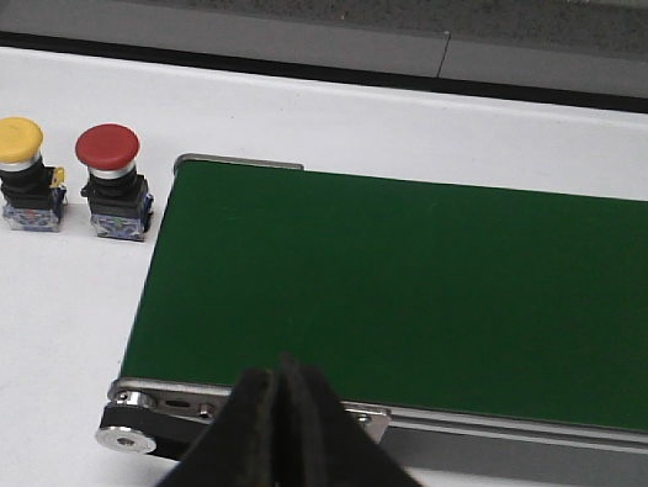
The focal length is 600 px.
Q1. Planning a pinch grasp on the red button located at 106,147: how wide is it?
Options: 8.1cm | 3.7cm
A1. 3.7cm

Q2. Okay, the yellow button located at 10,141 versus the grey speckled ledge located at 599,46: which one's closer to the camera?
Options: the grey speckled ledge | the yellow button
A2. the yellow button

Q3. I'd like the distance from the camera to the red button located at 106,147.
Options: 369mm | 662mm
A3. 369mm

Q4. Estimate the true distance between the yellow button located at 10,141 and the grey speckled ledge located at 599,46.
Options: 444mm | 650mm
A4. 444mm

